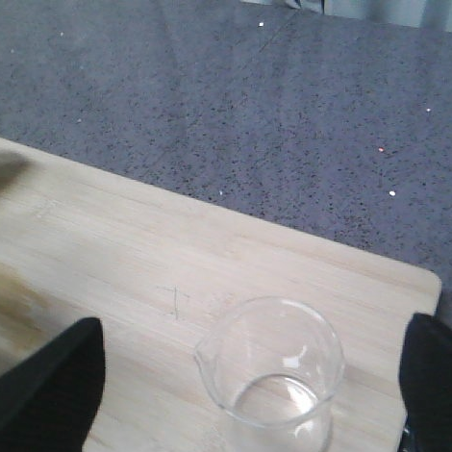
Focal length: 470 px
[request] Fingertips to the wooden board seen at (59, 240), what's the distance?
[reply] 21.9 cm.
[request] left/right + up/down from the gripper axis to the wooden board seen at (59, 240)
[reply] Left: 12.3 cm, then down: 4.4 cm.
